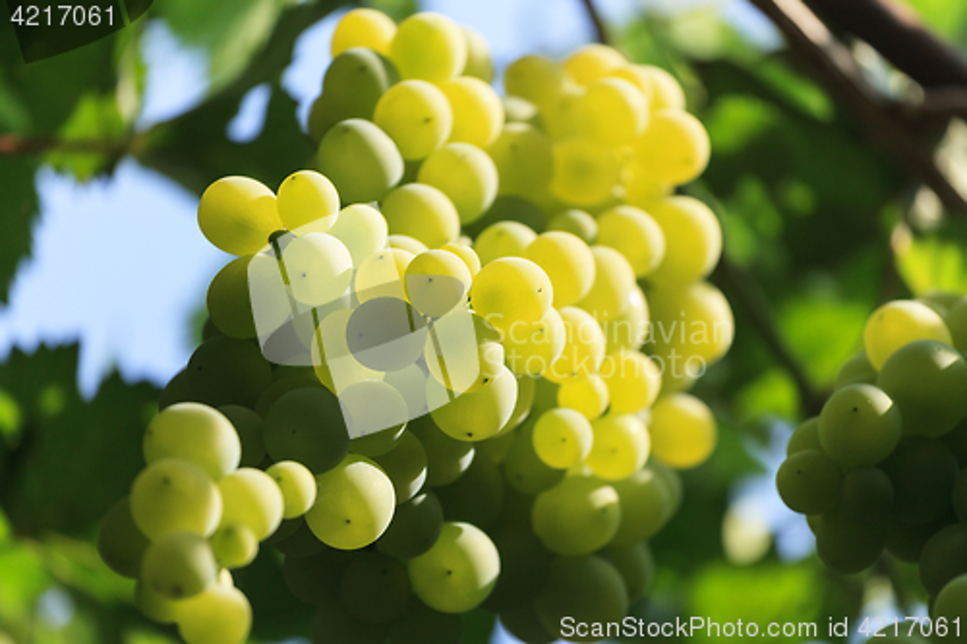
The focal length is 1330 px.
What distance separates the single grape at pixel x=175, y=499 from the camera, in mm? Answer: I'd say 203 mm.
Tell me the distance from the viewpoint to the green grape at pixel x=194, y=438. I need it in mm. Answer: Close to 211 mm.
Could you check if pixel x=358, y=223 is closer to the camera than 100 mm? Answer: nope
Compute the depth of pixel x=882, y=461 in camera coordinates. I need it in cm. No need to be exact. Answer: About 26 cm.
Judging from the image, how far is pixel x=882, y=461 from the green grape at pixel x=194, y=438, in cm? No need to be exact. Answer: Somewhere around 14 cm.
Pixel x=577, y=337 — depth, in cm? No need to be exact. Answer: Approximately 27 cm.
